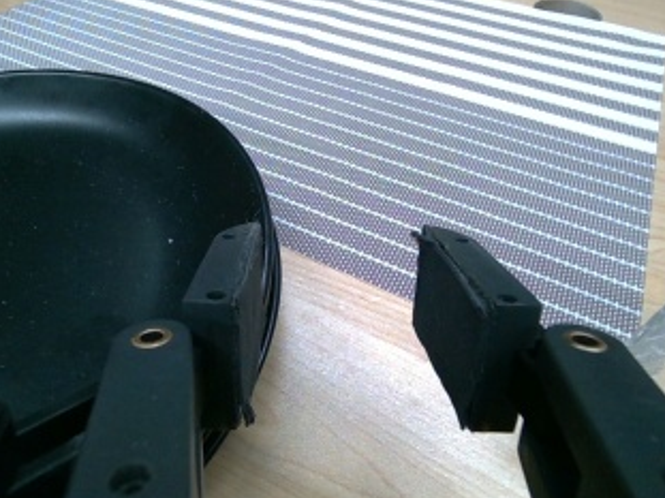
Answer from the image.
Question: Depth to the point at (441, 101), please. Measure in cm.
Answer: 28.3

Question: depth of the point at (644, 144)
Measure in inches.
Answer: 10.5

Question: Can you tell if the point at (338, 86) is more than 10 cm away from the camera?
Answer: yes

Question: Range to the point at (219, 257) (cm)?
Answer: 8.8

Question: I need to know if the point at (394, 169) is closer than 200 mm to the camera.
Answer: no

